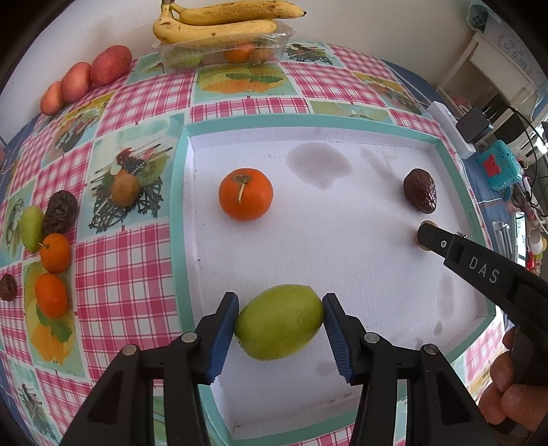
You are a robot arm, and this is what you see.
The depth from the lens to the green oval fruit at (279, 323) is 0.10 m.
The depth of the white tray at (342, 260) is 0.15 m.
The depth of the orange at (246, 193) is 0.12 m.
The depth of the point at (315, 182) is 0.17 m.
